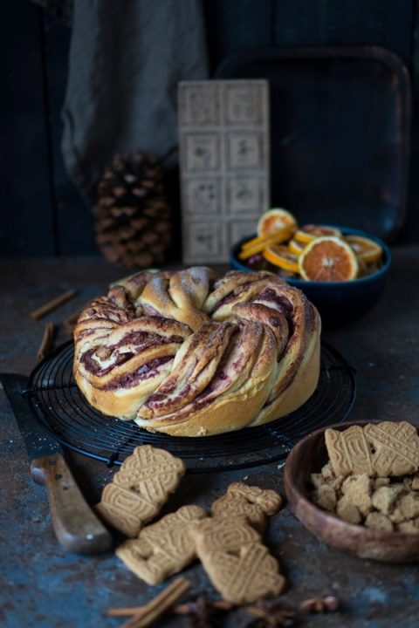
The length of the pine cone is about 0.14 meters.
The length of the braided yeast bread wreath is about 0.22 meters.
The length of the blue ceramic bowl @ (336, 292) is about 0.17 meters.
For the pine cone versus the braided yeast bread wreath, closer to the camera is the braided yeast bread wreath.
Relative to the camera, the blue ceramic bowl @ (336, 292) sits at a depth of 1.27 meters.
In the real scene, the blue ceramic bowl @ (336, 292) and the braided yeast bread wreath @ (198, 351) are separated by 0.27 meters, point to point.
